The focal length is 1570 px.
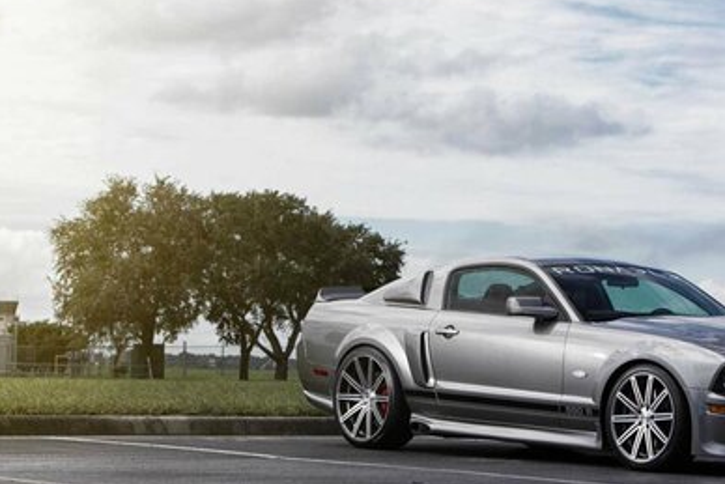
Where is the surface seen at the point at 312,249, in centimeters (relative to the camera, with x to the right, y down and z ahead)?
(-226, 34, 7164)

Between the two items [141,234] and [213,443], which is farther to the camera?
[141,234]

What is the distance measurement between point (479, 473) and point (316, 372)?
3.26 meters

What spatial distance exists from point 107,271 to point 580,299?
5615 cm

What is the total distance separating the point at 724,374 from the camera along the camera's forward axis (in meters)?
10.8

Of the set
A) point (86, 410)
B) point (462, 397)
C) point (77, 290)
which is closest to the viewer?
point (462, 397)

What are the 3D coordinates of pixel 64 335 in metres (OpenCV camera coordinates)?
(-13.40, 4.20, 70.61)

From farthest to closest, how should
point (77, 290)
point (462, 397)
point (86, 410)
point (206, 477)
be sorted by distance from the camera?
point (77, 290)
point (86, 410)
point (462, 397)
point (206, 477)

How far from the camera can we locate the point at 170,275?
223 ft

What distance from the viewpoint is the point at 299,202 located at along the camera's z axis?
72783 millimetres

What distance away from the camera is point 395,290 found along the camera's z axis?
13358 mm

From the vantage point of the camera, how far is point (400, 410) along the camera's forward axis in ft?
42.0

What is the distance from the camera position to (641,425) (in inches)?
439

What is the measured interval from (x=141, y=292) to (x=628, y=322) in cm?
5658

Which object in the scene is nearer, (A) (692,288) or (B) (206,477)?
(B) (206,477)

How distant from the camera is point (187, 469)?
10.5 m

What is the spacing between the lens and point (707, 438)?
1080 cm

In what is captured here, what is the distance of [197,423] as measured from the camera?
1544cm

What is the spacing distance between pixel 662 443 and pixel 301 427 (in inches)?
220

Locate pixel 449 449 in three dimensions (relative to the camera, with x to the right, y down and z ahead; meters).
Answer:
(0.75, 1.78, 13.39)

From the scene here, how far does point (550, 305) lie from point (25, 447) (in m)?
4.36

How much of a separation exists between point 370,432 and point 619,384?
8.23 ft
